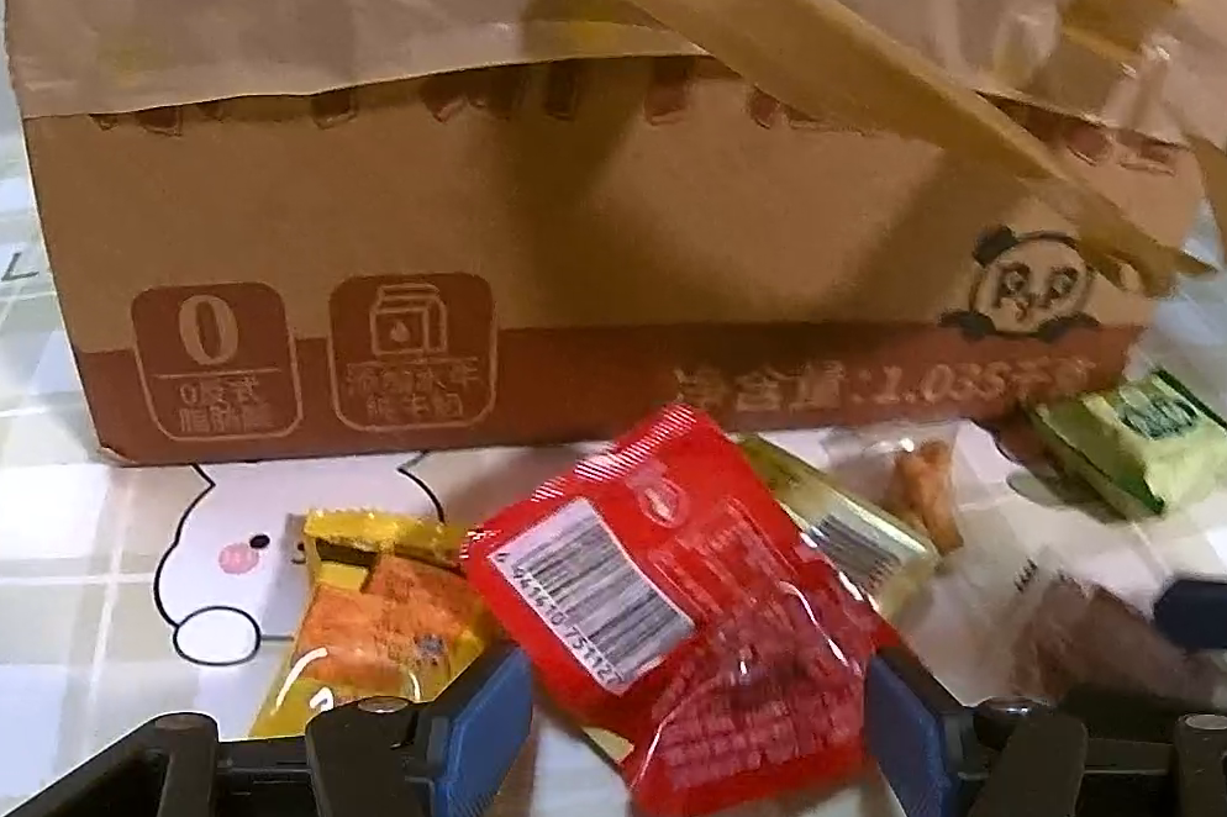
For someone facing the camera, would it be right to tell them the gold snack packet at (879, 554) is on their right compared to the red snack packet at (665, 599)? Answer in JSON. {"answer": "no"}
Reading the scene left to right like a line of text, which comes first, the red snack packet at (665, 599) or the gold snack packet at (879, 554)? Answer in JSON. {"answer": "the red snack packet"}
